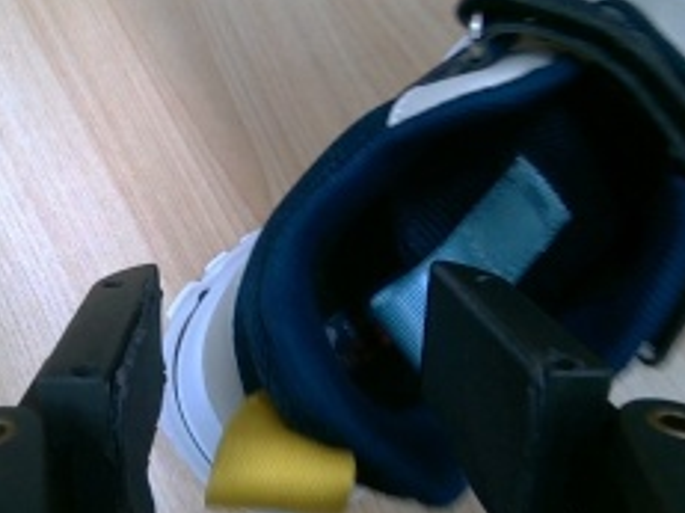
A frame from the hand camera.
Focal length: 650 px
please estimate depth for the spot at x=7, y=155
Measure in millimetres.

Approx. 200mm.

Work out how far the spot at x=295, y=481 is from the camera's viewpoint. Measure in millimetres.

Approx. 99mm.

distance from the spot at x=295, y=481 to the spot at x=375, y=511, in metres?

Approx. 0.111m.

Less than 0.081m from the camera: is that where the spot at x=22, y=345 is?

No.

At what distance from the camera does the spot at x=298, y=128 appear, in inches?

Approx. 8.4in.

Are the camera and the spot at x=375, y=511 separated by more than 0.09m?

Yes.

